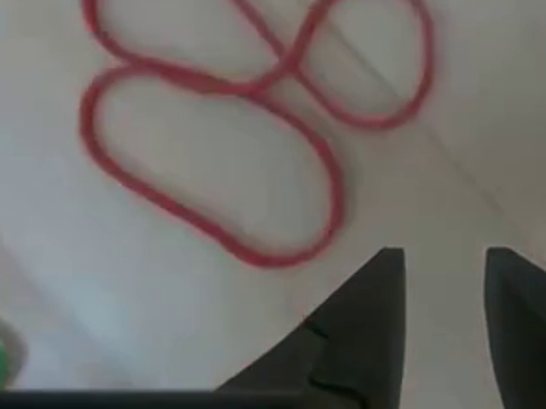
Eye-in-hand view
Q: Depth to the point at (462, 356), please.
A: Roughly 12.8 cm
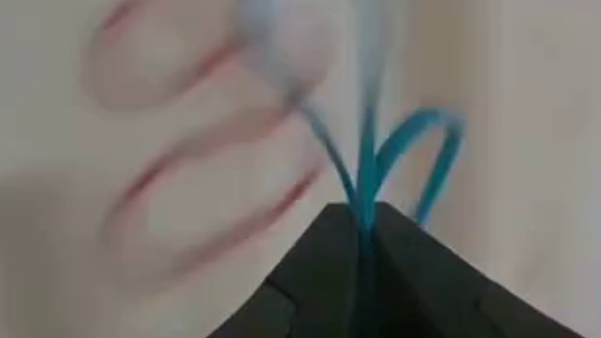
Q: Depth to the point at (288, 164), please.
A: Roughly 20.5 cm
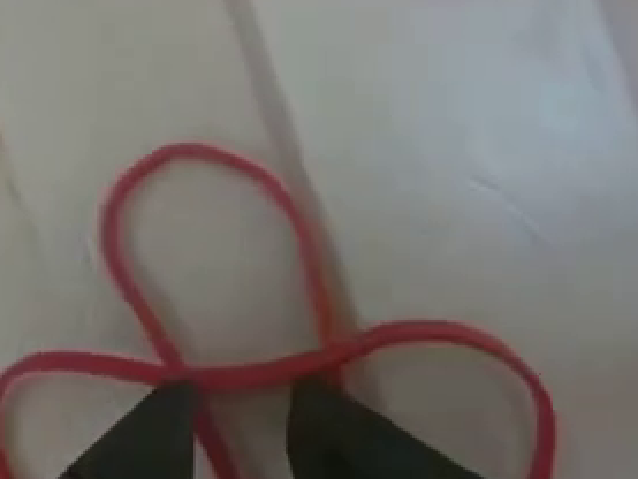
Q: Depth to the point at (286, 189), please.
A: Roughly 10.1 cm
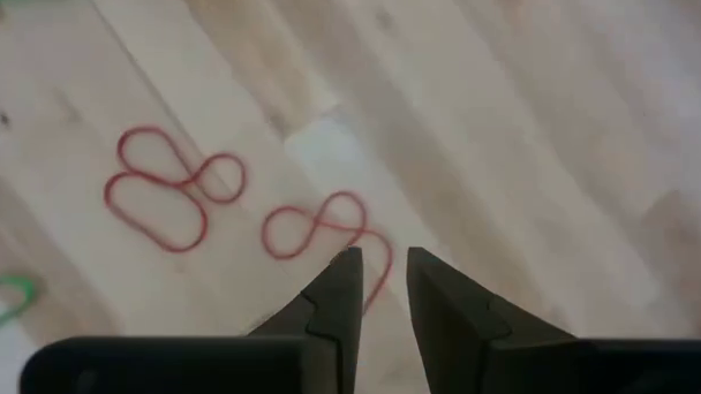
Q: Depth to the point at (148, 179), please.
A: Roughly 22.0 cm
